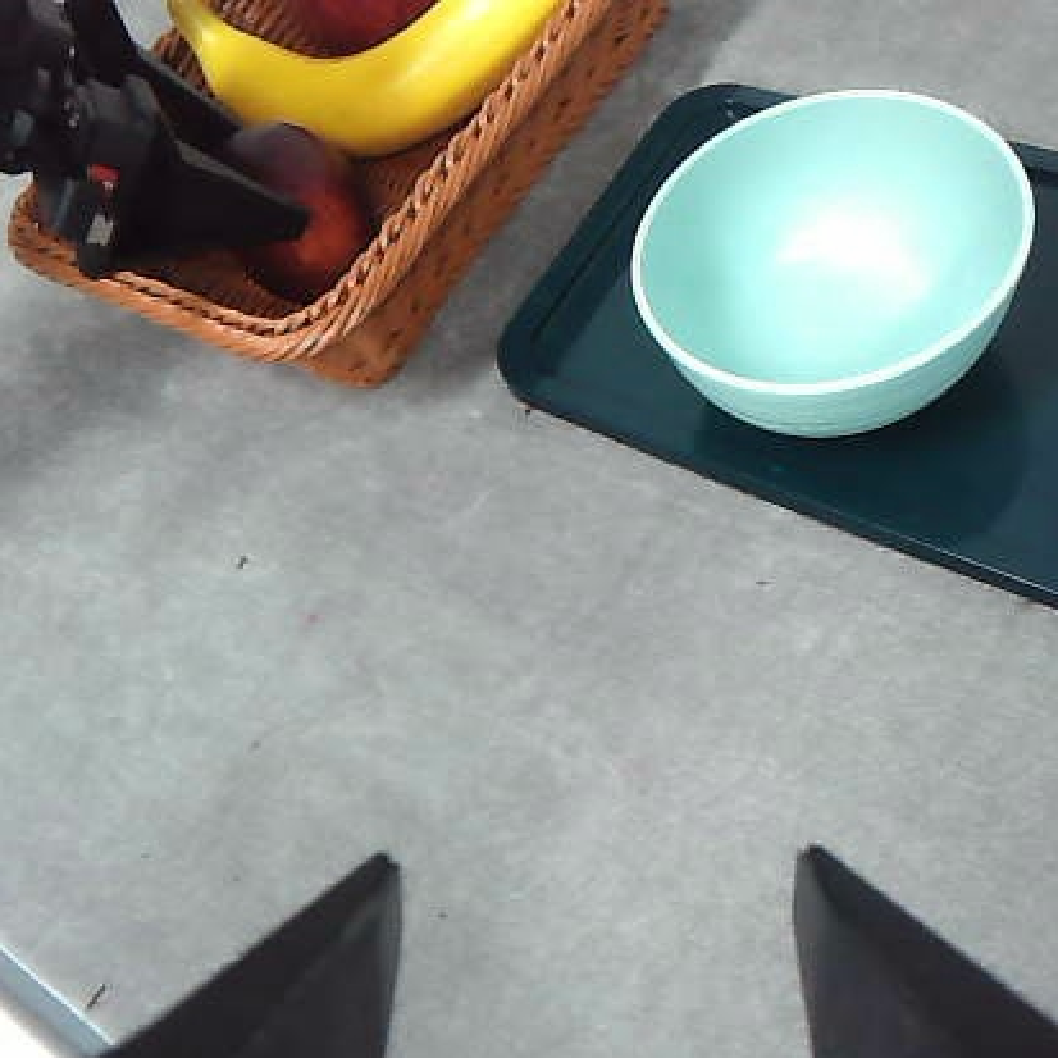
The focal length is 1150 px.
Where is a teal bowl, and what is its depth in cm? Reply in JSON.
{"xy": [831, 257], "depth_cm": 40.4}
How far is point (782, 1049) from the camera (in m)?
0.306
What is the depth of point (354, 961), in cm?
10.3
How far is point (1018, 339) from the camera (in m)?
0.383
